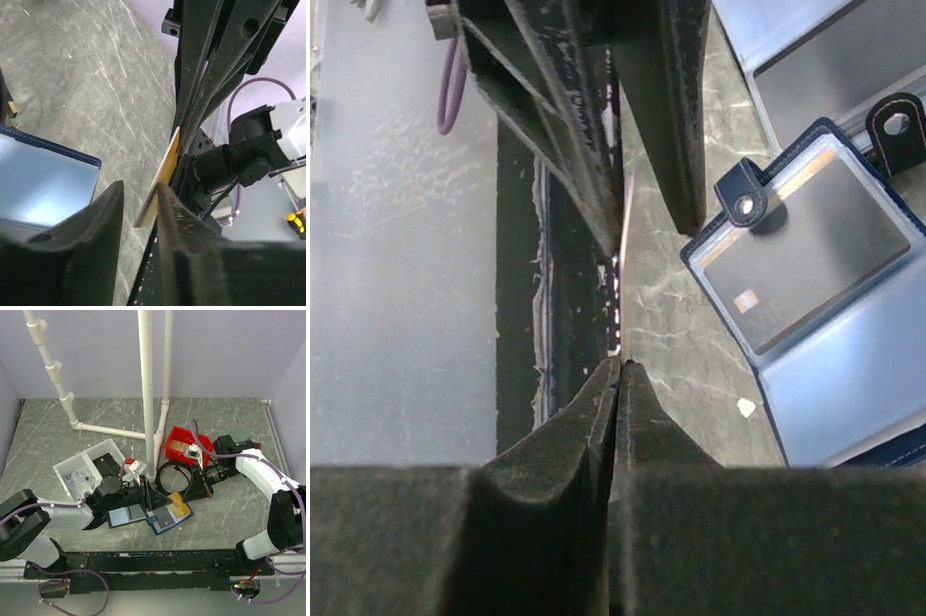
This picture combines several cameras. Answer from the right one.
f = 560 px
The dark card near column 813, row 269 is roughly 53 mm across.
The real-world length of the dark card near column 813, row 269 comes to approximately 86 mm.
